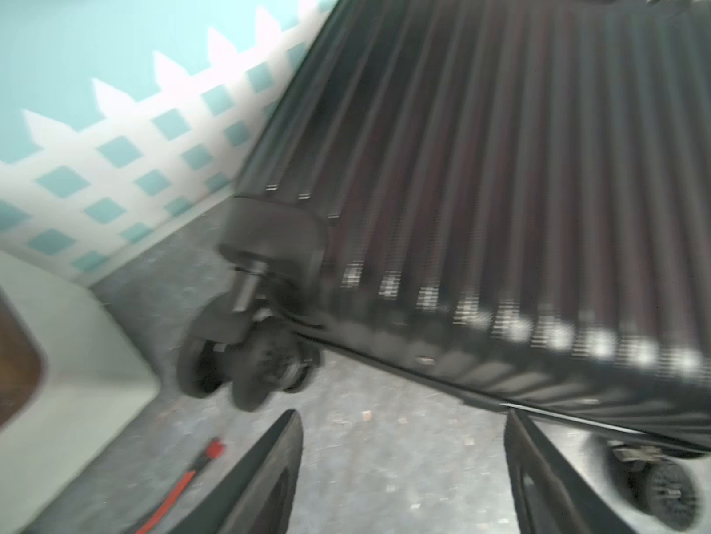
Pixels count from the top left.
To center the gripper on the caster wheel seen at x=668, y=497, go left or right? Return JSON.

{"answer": "right"}

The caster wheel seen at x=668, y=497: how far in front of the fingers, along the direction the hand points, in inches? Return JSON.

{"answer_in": 3.2}

